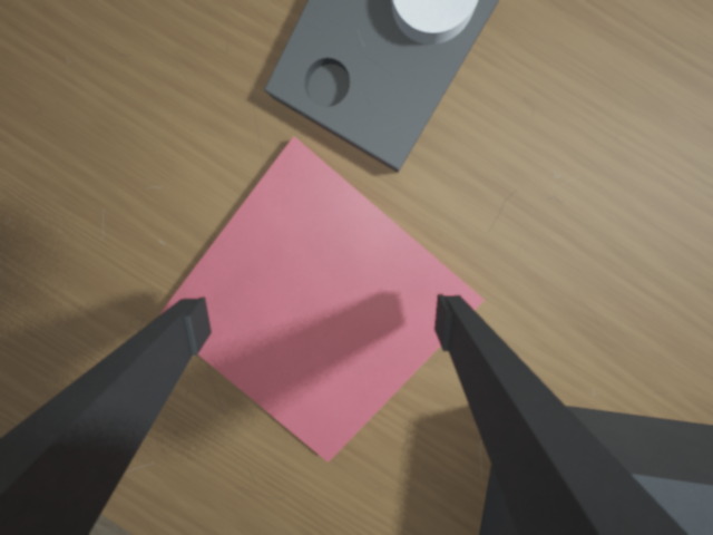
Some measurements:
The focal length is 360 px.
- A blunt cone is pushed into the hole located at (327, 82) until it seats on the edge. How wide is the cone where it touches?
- 18 mm.
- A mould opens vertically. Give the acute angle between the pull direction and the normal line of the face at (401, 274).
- 0°.
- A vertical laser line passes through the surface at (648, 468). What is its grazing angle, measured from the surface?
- 0°.
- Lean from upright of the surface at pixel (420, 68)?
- 90°.
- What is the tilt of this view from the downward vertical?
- 10°.
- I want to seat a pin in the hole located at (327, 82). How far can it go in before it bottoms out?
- 6 mm.
